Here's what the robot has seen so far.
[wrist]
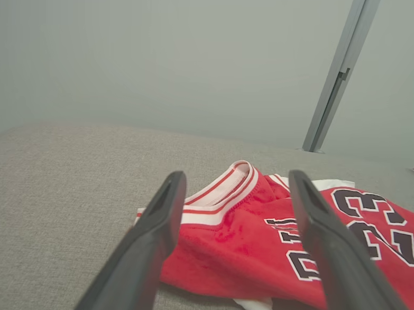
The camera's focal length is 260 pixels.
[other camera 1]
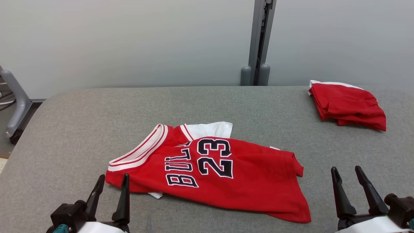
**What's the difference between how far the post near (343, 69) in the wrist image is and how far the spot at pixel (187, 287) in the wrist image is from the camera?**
about 49.2cm

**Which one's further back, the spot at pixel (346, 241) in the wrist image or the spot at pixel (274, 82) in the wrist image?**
the spot at pixel (274, 82) in the wrist image

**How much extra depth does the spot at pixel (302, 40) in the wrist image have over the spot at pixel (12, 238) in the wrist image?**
about 40.4cm

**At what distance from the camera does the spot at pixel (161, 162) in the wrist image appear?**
about 38.0cm

